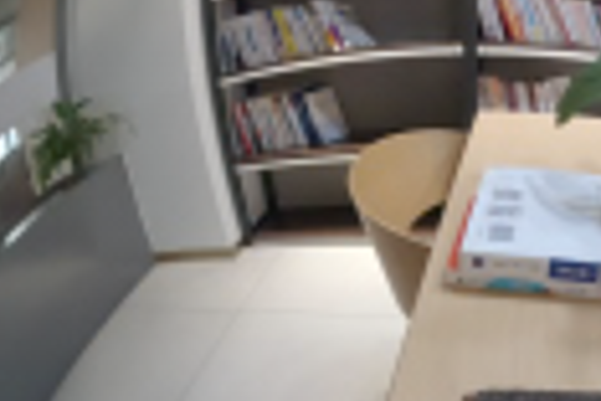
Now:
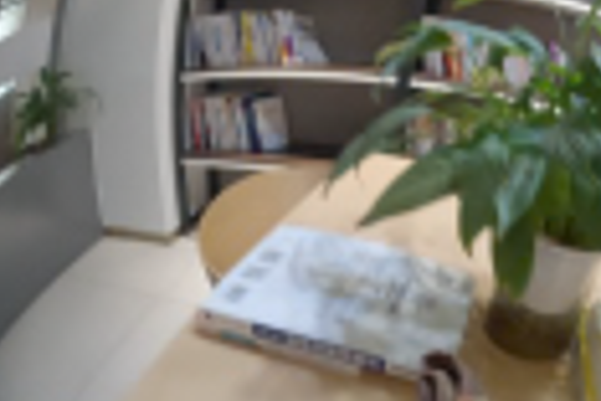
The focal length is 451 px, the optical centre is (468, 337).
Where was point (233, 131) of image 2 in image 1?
[286, 129]
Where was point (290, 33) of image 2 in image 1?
[333, 20]
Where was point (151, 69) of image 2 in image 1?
[184, 78]
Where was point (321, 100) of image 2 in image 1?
[375, 84]
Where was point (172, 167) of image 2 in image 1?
[224, 176]
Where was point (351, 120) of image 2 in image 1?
[412, 101]
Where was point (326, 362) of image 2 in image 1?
out of view
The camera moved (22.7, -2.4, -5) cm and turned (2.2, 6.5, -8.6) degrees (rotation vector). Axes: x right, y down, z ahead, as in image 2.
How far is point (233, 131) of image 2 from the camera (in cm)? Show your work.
Same point in image 1: (286, 129)
Lens distortion: too large to triangulate
Estimated depth ~ 164.6 cm
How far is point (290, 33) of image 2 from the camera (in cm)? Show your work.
Same point in image 1: (333, 20)
Lens distortion: too large to triangulate
Estimated depth ~ 135.6 cm
